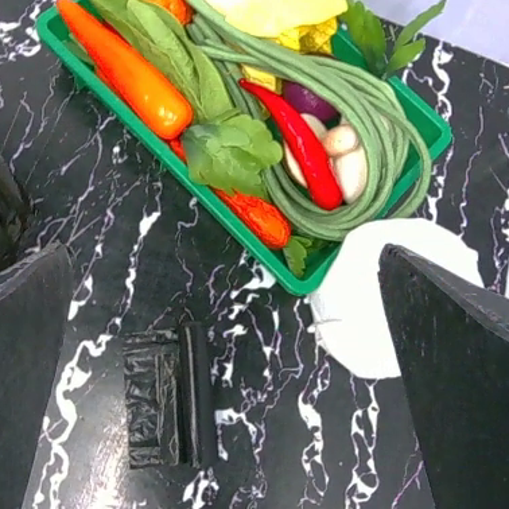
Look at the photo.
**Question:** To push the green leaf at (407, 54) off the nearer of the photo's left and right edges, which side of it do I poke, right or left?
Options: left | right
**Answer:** left

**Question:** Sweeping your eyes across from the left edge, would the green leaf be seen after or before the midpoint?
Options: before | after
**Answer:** after

